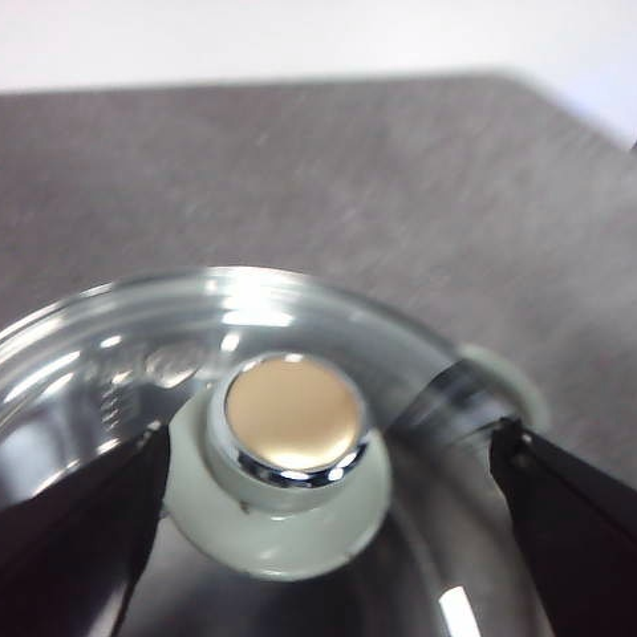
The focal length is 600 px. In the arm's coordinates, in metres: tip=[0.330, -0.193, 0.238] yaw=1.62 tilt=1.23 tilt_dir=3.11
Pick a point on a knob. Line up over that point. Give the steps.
Knob: pixel (291, 439)
Spot straight below the gripper: (293, 559)
Gap right in the picture ≈ -0.006 m
Gap up in the picture ≈ 0.019 m
Picture right, in the arm's axes = (cos(yaw), sin(yaw)) = (cos(1.62), sin(1.62)) = (-0.049, 0.999)
Picture up, in the arm's axes = (-sin(yaw), cos(yaw)) = (-0.999, -0.049)
Move = gap right × picture right + gap up × picture up = -0.006 × (-0.049, 0.999) + 0.019 × (-0.999, -0.049) = (-0.019, -0.007) m
Goal = tip + move = (0.330, -0.193) + (-0.019, -0.007) = (0.311, -0.200) m
Distance to move = √((-0.019)² + (-0.007)²) = 0.02025 m
Lined up before the move (within 0.02 m)? 0.02025 ≥ 0.02, so no
